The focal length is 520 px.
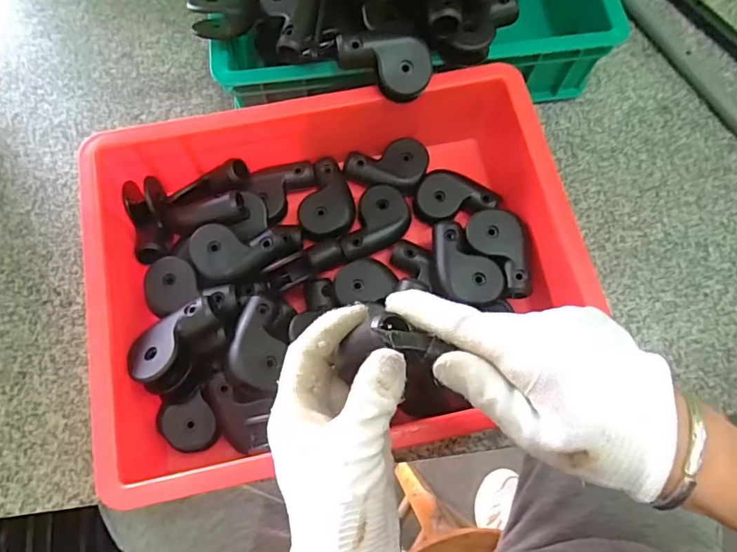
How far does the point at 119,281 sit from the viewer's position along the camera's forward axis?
0.368 metres

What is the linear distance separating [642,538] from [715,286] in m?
0.229

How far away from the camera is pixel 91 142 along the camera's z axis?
378 mm

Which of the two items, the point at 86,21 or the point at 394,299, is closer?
the point at 394,299

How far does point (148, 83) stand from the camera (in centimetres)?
49.3

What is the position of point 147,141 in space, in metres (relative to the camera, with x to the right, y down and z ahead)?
(-0.169, -0.103, 0.391)

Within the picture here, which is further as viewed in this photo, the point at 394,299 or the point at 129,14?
the point at 129,14

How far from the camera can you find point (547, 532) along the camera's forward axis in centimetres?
49.0

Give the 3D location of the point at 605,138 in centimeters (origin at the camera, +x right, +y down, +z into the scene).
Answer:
(22.1, -12.9, 49.4)

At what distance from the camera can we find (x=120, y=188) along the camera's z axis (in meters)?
0.406

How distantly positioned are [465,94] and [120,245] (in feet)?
0.980

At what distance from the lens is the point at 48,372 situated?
0.410 metres

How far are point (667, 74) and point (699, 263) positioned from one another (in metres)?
0.193

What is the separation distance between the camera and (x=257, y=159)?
43.4 cm

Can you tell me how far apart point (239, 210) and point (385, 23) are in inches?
7.19

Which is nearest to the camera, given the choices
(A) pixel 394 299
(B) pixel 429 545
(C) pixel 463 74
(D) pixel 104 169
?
(A) pixel 394 299

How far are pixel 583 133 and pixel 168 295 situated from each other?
0.396m

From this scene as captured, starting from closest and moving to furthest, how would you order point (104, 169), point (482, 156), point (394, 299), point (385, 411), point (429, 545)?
point (385, 411) < point (394, 299) < point (104, 169) < point (482, 156) < point (429, 545)

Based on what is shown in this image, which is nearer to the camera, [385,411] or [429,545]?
[385,411]

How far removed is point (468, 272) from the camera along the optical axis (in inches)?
15.63

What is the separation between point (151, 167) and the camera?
0.418 meters

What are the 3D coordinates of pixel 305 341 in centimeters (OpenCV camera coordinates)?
(-3.4, 3.5, 28.0)

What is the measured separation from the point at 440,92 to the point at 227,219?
203 millimetres
